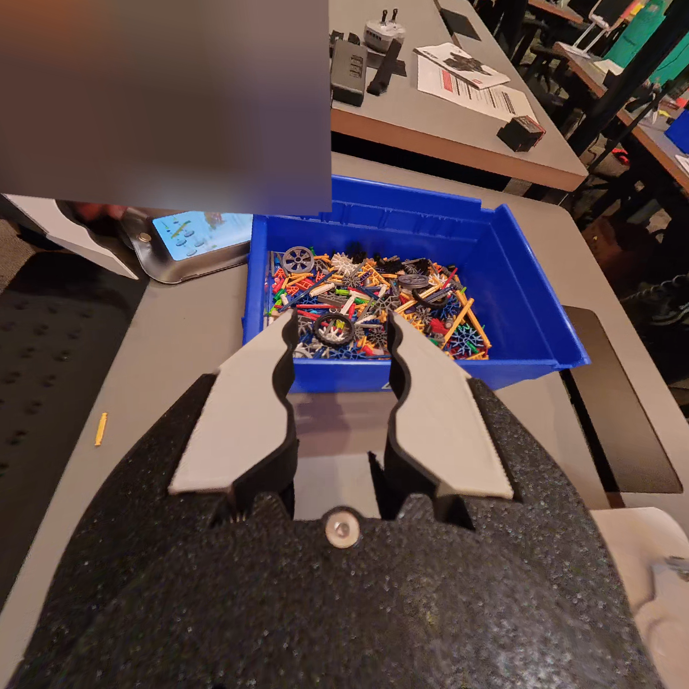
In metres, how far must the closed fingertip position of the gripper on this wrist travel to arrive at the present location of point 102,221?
0.341

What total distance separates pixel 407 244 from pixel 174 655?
39.3 centimetres

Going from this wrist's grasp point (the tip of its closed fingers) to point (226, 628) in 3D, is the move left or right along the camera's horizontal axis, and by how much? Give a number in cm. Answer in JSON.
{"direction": "left", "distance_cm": 1.7}

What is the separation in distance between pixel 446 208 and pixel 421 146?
245mm

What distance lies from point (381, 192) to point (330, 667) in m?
0.350

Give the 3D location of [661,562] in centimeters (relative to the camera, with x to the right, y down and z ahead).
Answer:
(30.1, 20.6, 27.4)

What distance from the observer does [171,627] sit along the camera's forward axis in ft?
0.133

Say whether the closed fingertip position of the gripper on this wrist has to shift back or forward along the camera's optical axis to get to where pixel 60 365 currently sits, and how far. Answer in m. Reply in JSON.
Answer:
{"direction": "forward", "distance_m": 0.080}

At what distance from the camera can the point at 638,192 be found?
5.729ft

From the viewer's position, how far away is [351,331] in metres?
0.302

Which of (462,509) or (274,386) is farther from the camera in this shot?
(274,386)

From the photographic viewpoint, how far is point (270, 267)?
345 mm

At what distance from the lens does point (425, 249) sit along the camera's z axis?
38.5 centimetres

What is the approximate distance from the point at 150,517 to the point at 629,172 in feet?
9.620

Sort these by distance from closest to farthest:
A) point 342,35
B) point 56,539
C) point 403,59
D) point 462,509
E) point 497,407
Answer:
1. point 462,509
2. point 497,407
3. point 56,539
4. point 342,35
5. point 403,59

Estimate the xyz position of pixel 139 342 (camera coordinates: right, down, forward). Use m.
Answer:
(-0.195, -0.002, 0.276)

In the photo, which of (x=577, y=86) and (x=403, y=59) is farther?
(x=577, y=86)

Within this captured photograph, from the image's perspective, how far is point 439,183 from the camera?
0.529 m

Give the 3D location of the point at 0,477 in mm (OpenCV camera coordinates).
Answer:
(-230, 89, 193)

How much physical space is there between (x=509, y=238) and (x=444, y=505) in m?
0.355

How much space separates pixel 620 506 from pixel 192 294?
0.512 m

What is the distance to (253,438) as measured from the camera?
7.2 cm

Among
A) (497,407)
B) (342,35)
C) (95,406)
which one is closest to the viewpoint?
(497,407)

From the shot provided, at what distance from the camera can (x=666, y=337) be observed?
1.571 m

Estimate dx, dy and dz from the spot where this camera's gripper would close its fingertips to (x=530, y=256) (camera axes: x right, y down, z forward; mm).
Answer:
(198, -79, 155)

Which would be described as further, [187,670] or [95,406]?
[95,406]

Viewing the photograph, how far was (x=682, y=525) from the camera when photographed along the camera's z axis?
0.308 m
